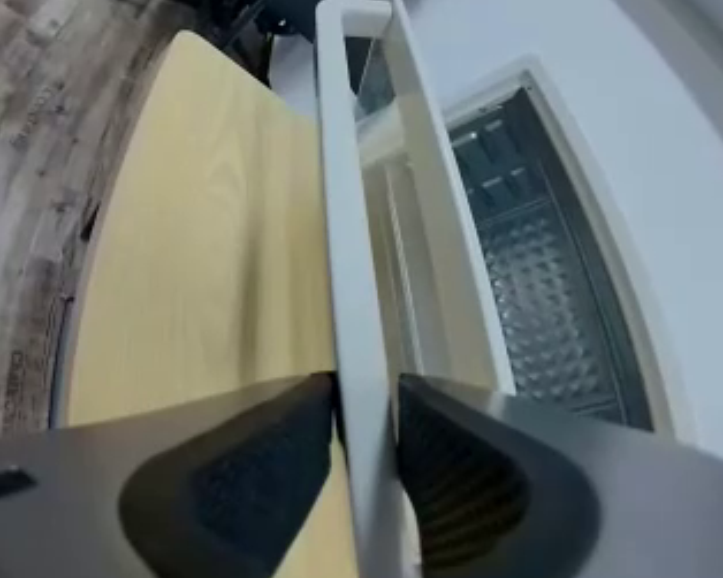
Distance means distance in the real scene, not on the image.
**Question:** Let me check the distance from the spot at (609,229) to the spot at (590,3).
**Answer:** Around 86.2 cm

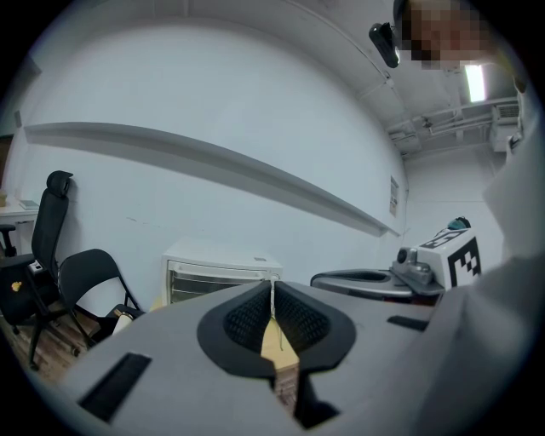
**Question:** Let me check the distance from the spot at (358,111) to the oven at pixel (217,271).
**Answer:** Around 213.1 cm

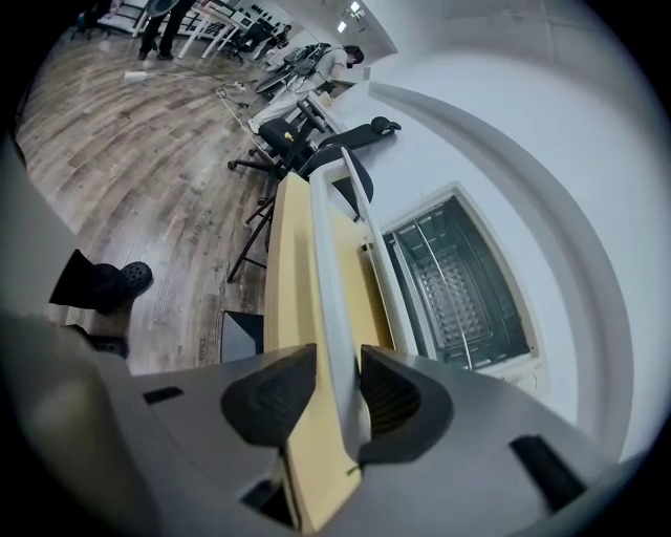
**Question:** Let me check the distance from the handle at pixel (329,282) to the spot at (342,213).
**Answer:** Around 33.4 cm

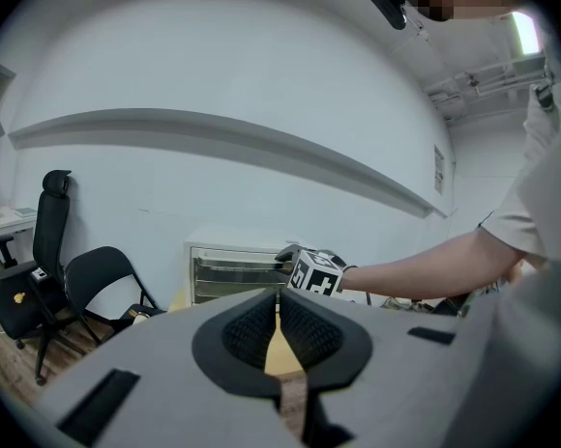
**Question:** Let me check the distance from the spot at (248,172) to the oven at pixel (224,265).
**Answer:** Around 56.2 cm

